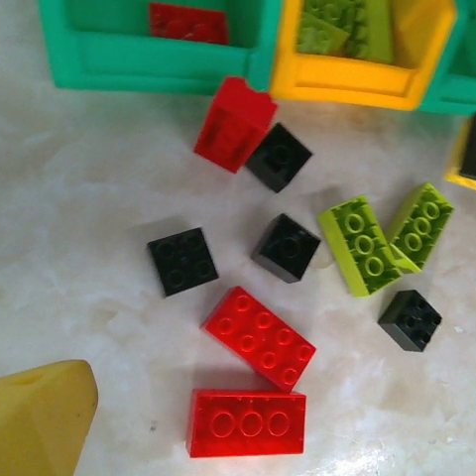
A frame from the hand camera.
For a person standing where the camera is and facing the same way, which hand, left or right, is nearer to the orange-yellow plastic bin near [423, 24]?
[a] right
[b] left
[a]
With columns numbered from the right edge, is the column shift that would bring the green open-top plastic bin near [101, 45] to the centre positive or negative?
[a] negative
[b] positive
[a]
